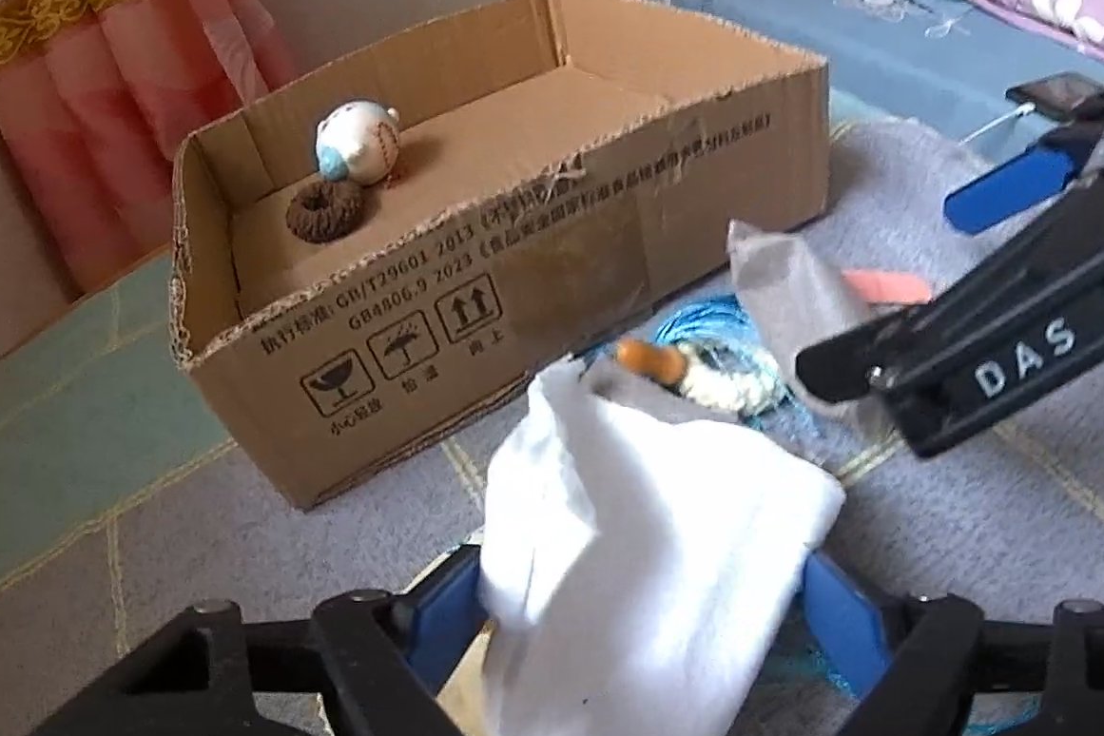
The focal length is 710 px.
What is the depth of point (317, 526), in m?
0.223
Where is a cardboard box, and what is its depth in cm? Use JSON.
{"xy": [539, 226], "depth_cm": 21.8}
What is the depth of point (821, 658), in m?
0.175
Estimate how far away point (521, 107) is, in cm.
39.9
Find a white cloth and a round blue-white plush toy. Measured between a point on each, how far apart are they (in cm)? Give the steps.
White cloth: at (645, 549), depth: about 14.3 cm
Round blue-white plush toy: at (359, 136), depth: about 32.0 cm
Difference in the image plane: about 21.7 cm
Depth difference = 32.0 - 14.3 = 17.7 cm
Straight-line distance = sqrt(difference in the image plane^2 + depth difference^2) = sqrt(21.7^2 + 17.7^2) = 28.0 cm
